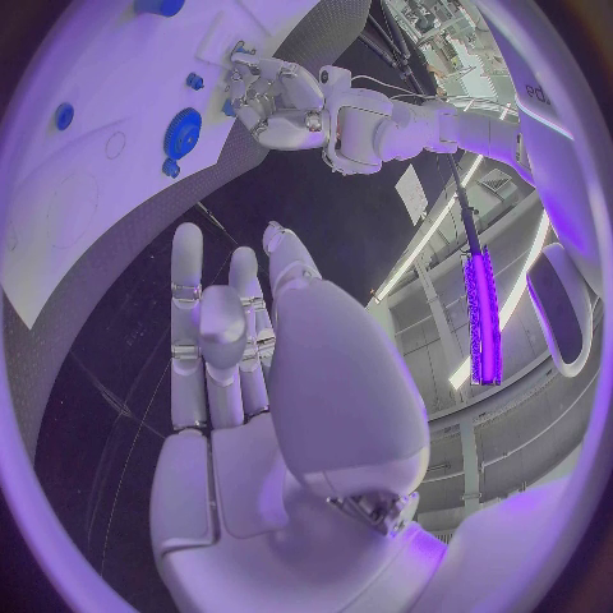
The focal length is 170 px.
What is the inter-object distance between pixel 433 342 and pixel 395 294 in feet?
3.554

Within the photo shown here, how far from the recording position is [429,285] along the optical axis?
85.90 inches

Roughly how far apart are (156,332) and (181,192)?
1.870 ft

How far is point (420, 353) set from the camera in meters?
2.402

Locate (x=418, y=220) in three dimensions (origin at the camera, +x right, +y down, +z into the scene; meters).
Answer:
(0.867, -0.510, 1.063)

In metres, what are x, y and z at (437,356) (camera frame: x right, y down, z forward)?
(2.110, 0.647, 2.166)

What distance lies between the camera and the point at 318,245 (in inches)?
44.95

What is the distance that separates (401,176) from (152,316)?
1.573 metres

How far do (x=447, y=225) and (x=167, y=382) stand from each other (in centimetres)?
385.2

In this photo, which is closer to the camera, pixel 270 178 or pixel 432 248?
pixel 270 178

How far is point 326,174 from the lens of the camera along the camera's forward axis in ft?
3.134

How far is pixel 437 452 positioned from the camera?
1.532m

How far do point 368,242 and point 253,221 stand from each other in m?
0.796

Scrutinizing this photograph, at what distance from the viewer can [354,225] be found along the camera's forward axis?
1.098 meters

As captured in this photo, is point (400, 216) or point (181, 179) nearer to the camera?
point (181, 179)

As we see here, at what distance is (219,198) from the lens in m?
0.922

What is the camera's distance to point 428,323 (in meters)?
2.426

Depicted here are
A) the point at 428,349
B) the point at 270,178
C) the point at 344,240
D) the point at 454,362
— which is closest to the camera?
the point at 270,178

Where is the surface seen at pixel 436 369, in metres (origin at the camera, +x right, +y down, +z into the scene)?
(2.059, 0.795, 2.118)

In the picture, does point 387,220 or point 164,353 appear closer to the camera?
point 164,353

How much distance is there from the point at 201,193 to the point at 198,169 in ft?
0.331

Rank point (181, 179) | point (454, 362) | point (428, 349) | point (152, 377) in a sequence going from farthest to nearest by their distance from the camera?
point (428, 349), point (454, 362), point (152, 377), point (181, 179)

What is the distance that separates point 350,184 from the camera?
987 mm
